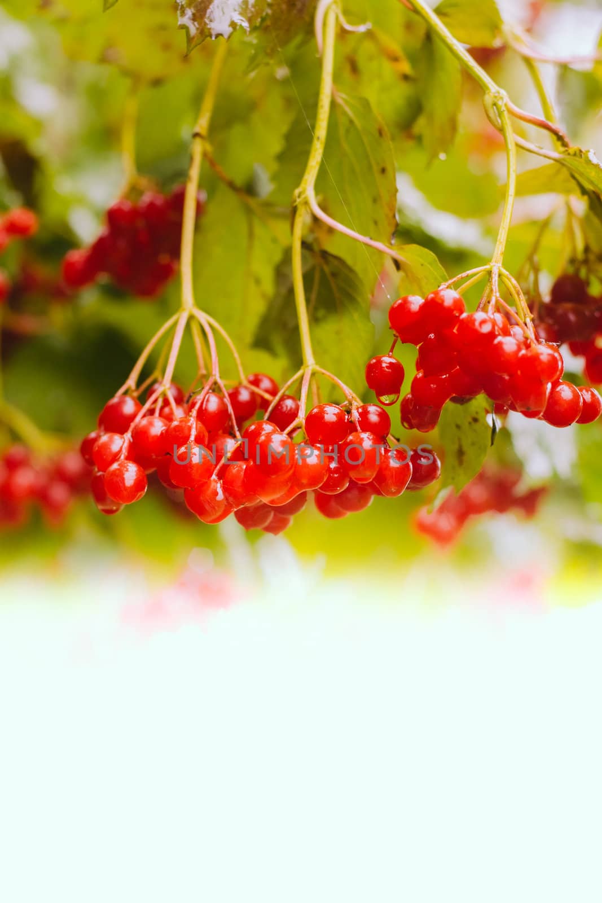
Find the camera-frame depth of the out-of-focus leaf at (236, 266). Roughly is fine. 33 cm.
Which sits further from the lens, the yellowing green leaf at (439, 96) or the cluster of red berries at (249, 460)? The yellowing green leaf.
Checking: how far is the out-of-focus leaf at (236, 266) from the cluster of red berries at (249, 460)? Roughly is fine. 10 cm.
